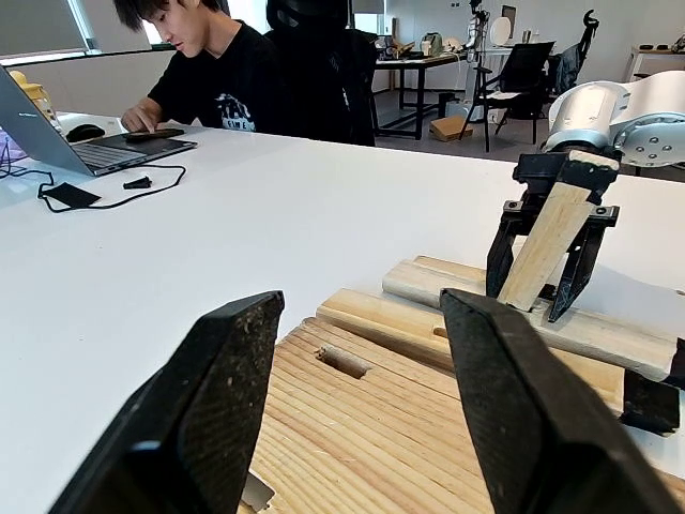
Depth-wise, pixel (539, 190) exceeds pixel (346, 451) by 0.072 metres.
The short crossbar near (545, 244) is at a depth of 0.231 metres.
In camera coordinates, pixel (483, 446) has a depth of 0.071 metres.
